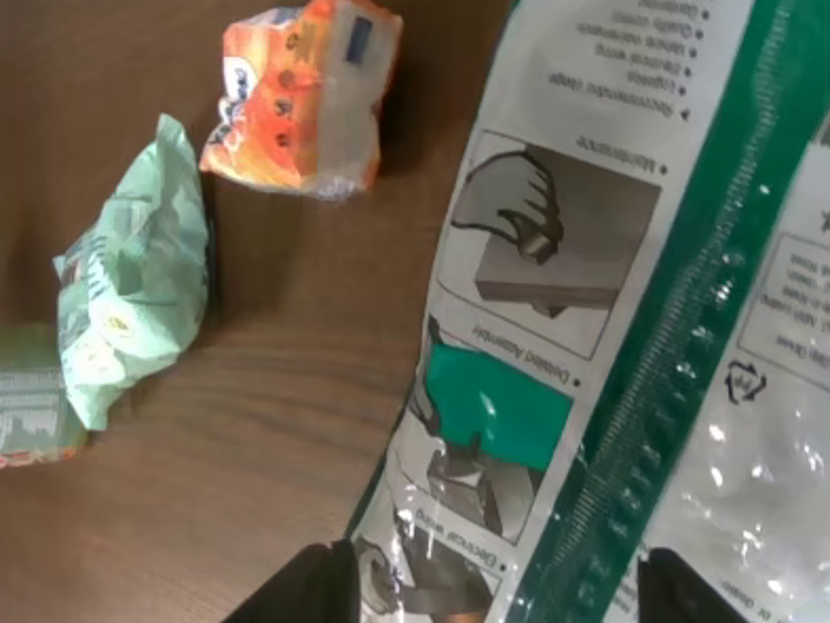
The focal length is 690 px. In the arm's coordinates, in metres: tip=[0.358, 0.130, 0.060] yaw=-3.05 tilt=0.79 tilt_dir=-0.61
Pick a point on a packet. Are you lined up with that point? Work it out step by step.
Packet: pixel (797, 243)
Where the gripper would land if it went straight down: (646, 517)
Gap right in the image ≈ 0.030 m
Gap up in the image ≈ 0.051 m
Image right, in the arm's axes = (cos(yaw), sin(yaw)) = (cos(-3.05), sin(-3.05)) = (-0.996, -0.091)
Image up, in the arm's axes = (-sin(yaw), cos(yaw)) = (0.091, -0.996)
Move = gap right × image right + gap up × image up = 0.030 × (-0.996, -0.091) + 0.051 × (0.091, -0.996) = (-0.025, -0.054) m
New position = tip + move = (0.358, 0.130) + (-0.025, -0.054) = (0.333, 0.076) m
Length of the move = √((-0.025)² + (-0.054)²) = 0.060 m
Lined up (within 0.02 m)? 0.060 ≥ 0.02, so no
